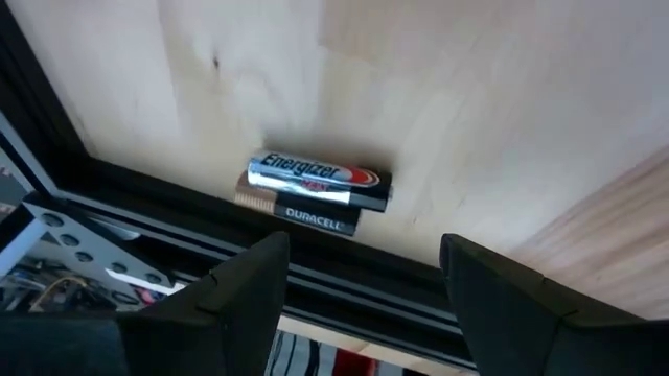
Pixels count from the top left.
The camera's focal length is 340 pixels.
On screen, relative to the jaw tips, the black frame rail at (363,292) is lower.
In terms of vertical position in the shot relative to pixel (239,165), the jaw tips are further down.
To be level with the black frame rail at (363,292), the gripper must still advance 4 cm.
